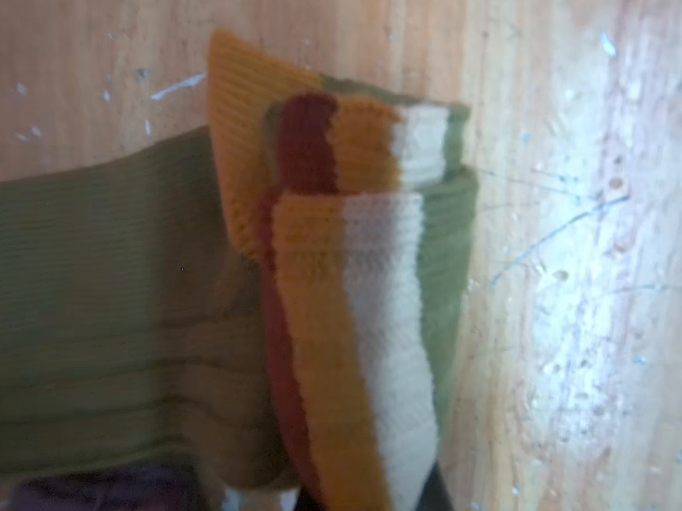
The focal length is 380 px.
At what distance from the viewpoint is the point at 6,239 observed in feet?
0.396

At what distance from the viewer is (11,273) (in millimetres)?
122

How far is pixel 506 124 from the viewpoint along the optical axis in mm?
86

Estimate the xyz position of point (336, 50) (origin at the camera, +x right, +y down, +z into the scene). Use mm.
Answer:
(-1, -49, 93)

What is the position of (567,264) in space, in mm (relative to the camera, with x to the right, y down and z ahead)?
(56, 2, 89)

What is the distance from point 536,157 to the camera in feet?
0.281

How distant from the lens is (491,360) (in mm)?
99

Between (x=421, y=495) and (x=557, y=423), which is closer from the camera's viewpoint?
(x=421, y=495)

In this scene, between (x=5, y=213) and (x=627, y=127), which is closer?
(x=627, y=127)

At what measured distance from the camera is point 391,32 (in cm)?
8.8

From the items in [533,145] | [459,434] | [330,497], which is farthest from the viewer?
[459,434]

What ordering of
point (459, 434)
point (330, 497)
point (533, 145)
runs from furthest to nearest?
point (459, 434), point (533, 145), point (330, 497)

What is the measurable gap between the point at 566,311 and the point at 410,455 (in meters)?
0.056

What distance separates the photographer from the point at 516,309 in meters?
0.095

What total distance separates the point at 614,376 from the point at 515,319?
0.027m

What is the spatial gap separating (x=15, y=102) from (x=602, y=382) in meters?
0.186

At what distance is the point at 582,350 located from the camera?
93 mm

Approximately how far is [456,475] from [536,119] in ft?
0.302

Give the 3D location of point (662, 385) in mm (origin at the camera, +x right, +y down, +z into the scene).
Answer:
(79, 30, 89)

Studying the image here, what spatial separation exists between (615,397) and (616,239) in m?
0.038

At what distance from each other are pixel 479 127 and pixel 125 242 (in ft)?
0.340

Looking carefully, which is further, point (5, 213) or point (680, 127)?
point (5, 213)

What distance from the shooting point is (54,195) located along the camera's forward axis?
11.7cm
